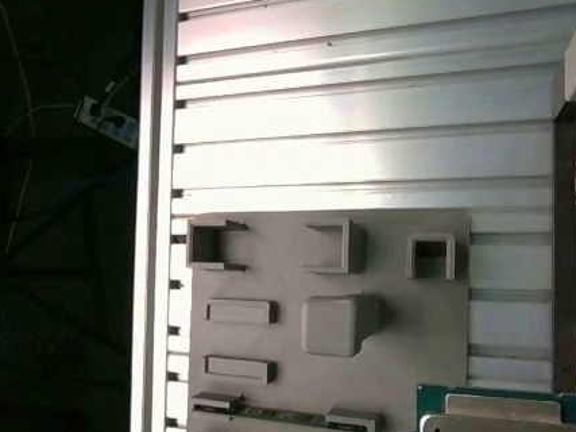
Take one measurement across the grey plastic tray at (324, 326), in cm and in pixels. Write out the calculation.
Actual span ≈ 18.2 cm
Edges: (192, 344), (466, 346)
Span in pixels = √((466 − 192)² + (346 − 344)²) = 274 px
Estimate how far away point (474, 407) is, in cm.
16.6
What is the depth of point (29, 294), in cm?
153.5
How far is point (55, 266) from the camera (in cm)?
149.9
